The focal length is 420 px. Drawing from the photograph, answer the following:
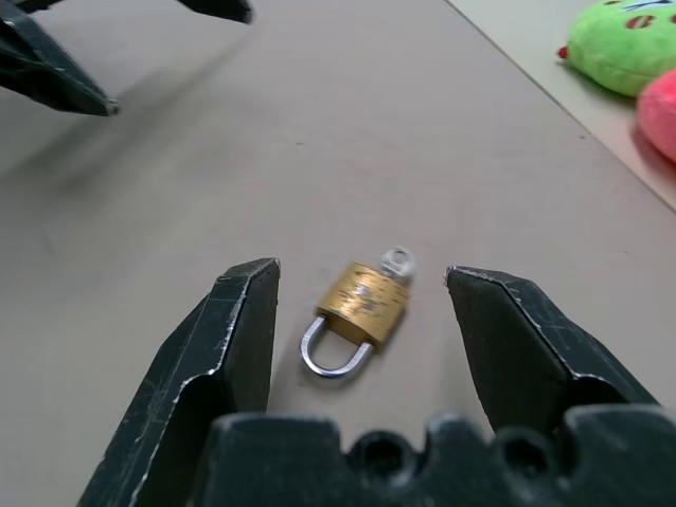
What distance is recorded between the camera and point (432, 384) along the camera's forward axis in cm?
13.1

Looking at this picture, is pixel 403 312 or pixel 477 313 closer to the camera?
pixel 477 313

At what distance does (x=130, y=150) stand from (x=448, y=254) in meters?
0.146

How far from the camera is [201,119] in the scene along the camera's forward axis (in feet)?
0.690

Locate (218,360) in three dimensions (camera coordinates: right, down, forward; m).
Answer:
(-0.018, 0.016, 0.063)

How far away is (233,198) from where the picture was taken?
0.176m

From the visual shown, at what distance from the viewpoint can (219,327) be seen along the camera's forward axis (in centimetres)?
6.9

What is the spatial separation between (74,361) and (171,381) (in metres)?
0.080

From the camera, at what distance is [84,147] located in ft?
0.600

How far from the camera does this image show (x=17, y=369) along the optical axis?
11.6 cm

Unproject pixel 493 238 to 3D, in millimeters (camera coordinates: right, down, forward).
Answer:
(66, -6, 179)

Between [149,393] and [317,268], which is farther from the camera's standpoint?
[317,268]

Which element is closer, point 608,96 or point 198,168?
point 198,168

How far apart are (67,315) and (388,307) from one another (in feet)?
0.334

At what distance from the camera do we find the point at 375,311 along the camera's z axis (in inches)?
5.35

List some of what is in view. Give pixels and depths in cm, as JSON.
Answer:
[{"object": "brass padlock", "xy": [365, 306], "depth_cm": 13.6}]

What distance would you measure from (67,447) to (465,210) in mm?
167

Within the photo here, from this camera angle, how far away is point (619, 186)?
0.220 m
